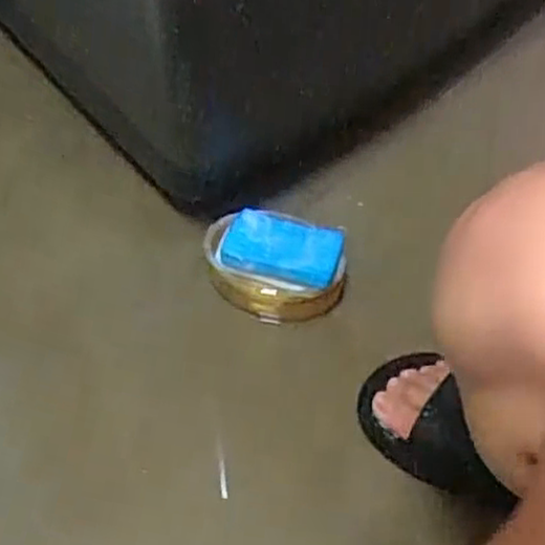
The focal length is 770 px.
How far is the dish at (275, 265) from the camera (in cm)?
72.4
